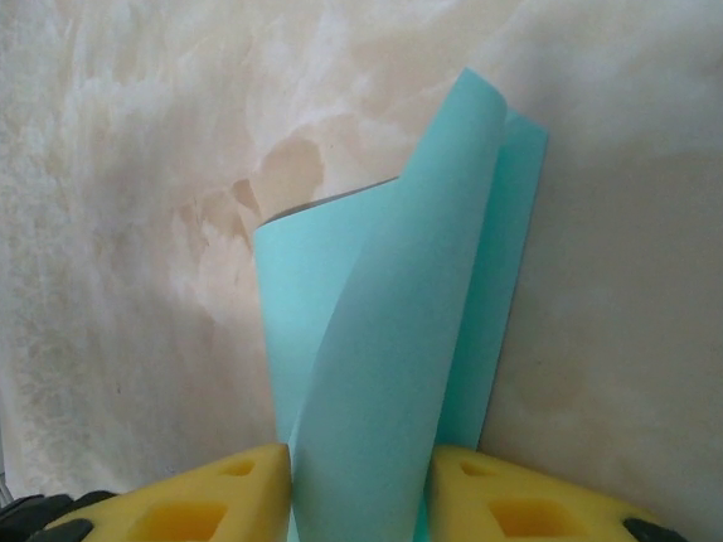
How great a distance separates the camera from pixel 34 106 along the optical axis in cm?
30.0

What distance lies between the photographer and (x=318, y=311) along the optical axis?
11.5 cm

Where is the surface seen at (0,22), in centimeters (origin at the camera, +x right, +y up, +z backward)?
(-25.6, 17.7, -35.0)

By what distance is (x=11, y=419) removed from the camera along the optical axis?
459mm

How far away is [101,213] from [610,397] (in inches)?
8.85

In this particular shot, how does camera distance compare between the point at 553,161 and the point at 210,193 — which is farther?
the point at 210,193

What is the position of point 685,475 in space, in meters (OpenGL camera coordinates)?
(0.044, -0.028, -0.066)

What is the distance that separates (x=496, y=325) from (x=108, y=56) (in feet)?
0.66

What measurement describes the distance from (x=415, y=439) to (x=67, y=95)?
0.26m

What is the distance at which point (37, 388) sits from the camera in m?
0.36

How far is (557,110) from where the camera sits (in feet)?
0.25

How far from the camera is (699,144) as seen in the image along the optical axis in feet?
0.20

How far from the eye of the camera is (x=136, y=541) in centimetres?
6.1

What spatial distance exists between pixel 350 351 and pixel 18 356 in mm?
445

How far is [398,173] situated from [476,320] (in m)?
0.03

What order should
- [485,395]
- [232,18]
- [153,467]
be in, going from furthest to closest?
[153,467] → [232,18] → [485,395]

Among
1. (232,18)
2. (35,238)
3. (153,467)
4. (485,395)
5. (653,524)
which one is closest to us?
(653,524)

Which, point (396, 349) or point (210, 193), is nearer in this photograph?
point (396, 349)

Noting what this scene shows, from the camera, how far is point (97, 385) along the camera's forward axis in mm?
254

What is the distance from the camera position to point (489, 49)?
3.24 inches

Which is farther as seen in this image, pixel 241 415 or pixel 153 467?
pixel 153 467

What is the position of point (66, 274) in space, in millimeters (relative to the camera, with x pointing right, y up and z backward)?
(-169, -2, -280)
